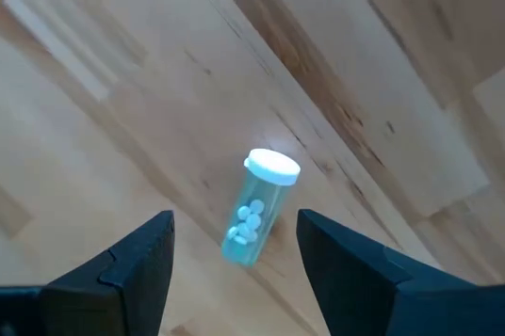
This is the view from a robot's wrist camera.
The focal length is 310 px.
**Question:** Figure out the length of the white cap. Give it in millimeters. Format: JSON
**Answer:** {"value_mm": 26}

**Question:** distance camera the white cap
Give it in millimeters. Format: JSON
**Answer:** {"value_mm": 152}

